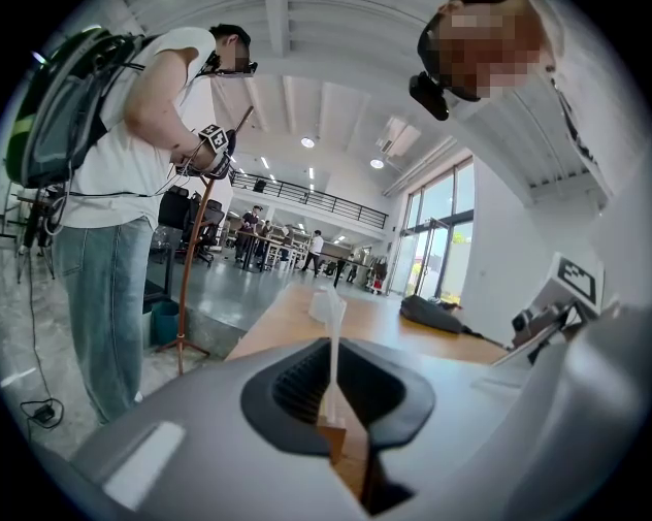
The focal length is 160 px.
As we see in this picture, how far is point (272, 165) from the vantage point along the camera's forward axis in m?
5.07

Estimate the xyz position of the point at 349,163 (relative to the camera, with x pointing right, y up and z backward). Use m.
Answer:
(0.877, 3.710, -5.358)

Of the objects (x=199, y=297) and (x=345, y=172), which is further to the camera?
(x=345, y=172)

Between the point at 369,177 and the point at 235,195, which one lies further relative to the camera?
the point at 369,177

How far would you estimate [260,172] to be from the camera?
5.14 m

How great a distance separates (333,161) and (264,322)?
6.26 metres

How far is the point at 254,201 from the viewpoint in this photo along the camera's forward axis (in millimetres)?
5086

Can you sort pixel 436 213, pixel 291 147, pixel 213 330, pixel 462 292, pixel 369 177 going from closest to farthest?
pixel 213 330 → pixel 462 292 → pixel 436 213 → pixel 291 147 → pixel 369 177

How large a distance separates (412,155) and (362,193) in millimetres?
2252

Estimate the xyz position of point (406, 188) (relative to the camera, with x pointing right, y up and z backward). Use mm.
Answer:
(2988, 2687, -5087)

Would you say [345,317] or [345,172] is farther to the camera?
[345,172]

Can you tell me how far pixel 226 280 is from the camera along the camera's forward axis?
193.3cm

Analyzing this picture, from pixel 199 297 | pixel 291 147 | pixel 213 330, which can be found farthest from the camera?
pixel 291 147

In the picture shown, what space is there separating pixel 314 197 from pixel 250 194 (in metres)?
2.31

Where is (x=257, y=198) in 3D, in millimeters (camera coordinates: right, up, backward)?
(-2442, 2210, -5087)

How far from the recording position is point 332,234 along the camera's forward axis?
583.1cm

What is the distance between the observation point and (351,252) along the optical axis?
5983 mm

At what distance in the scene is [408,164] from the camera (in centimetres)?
462.0

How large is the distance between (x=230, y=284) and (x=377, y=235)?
5321 mm

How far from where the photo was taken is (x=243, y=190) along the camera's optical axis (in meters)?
4.88

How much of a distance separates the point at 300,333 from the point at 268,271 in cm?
347.5

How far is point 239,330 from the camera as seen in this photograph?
971 millimetres

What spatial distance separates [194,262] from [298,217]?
3997mm
